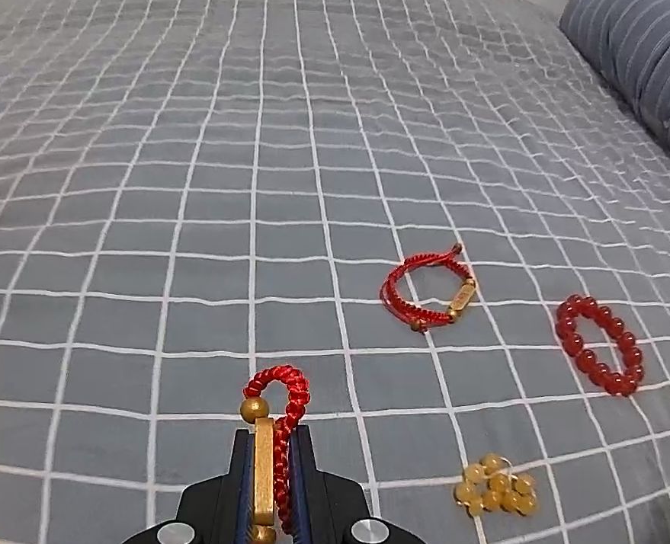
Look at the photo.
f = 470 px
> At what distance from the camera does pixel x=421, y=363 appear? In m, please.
0.249 metres.
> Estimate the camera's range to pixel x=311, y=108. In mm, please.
467 millimetres.
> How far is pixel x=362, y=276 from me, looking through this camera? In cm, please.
29.3 centimetres.
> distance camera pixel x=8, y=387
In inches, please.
7.6 inches.
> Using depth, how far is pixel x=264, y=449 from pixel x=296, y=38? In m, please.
0.644 metres.
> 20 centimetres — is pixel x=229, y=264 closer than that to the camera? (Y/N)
N.
